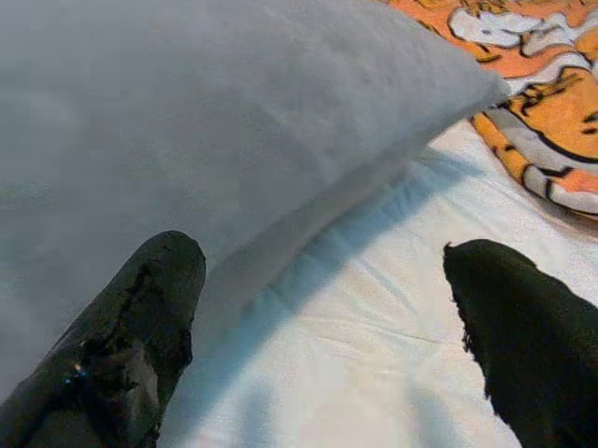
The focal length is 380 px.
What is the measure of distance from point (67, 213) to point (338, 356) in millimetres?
151

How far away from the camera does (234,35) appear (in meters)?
0.167

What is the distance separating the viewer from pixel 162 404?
0.072 metres

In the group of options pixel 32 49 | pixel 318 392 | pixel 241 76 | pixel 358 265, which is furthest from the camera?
pixel 358 265

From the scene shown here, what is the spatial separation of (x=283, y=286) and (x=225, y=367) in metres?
0.061

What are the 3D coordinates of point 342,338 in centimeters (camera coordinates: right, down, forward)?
(2.4, 6.6, 21.4)

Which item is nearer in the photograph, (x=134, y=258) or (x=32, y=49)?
(x=134, y=258)

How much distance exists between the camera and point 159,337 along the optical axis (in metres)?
0.070

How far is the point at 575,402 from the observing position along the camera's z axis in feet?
0.196

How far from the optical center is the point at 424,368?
0.660 feet

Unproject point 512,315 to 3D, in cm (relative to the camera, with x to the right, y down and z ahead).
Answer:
(4.3, 1.8, 7.5)

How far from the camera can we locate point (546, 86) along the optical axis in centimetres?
39.8

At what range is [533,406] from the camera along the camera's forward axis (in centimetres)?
6.9

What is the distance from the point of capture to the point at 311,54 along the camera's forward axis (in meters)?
0.181

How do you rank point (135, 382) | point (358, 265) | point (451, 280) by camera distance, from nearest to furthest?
point (135, 382) → point (451, 280) → point (358, 265)

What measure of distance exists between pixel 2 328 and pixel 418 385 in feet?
0.584

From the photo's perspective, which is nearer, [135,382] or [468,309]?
[135,382]

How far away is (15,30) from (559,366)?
18.6cm

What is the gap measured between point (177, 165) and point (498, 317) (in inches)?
4.30

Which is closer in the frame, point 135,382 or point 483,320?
point 135,382

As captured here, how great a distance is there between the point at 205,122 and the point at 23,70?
0.197ft

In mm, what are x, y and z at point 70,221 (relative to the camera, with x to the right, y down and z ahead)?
(-69, 0, 113)

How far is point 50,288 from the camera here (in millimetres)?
107
